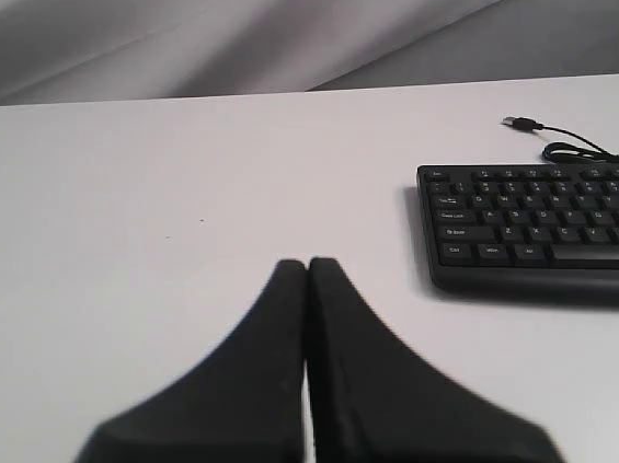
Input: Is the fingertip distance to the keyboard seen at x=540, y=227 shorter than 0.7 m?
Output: yep
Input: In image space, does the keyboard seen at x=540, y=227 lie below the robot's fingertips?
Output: nope
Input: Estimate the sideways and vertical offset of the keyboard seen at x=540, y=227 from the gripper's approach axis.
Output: right 0.164 m / down 0.094 m
